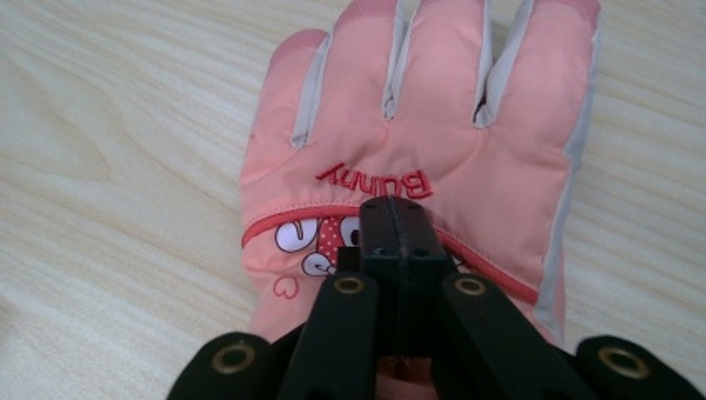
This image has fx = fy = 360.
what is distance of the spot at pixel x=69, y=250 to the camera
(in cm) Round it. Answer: I'd say 13 cm.
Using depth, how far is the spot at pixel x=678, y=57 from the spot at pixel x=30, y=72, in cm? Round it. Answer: Around 28 cm.
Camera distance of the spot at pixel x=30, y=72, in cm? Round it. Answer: Roughly 15 cm.
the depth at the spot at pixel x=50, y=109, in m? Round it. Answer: 0.15 m or so.
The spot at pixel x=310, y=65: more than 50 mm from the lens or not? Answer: Yes.
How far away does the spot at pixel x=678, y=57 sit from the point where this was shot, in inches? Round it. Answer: It's 6 in away.
